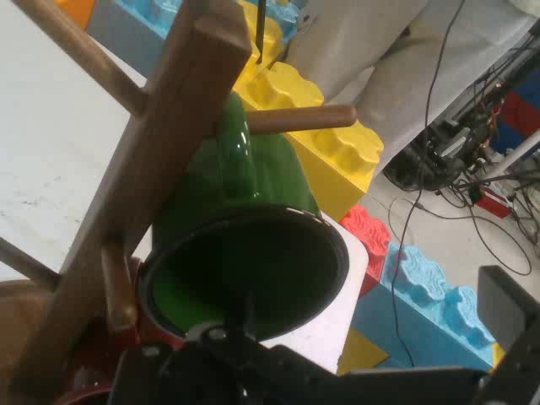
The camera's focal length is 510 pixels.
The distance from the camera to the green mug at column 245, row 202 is 20 cm.
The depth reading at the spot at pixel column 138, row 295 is 22 cm.
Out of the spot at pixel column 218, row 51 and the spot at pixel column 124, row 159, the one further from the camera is the spot at pixel column 124, row 159.
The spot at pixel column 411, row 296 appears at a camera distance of 108 cm.
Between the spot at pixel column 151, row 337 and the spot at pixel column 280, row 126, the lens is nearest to the spot at pixel column 280, row 126.
